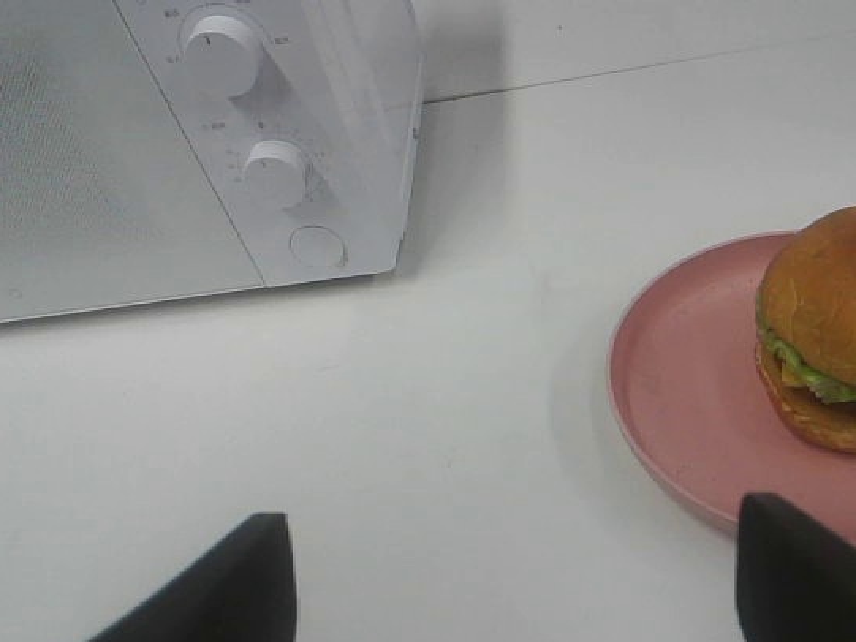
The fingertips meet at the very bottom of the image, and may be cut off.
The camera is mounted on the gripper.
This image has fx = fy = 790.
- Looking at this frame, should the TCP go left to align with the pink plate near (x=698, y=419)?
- no
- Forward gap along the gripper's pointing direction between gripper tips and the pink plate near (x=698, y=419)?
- Still 0.287 m.
